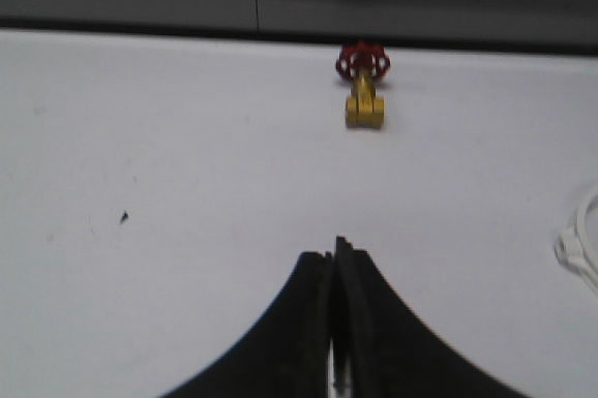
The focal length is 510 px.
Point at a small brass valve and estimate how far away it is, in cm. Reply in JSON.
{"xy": [364, 62], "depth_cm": 48.4}
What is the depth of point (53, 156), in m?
0.424
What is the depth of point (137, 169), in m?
0.420
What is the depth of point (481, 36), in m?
0.540
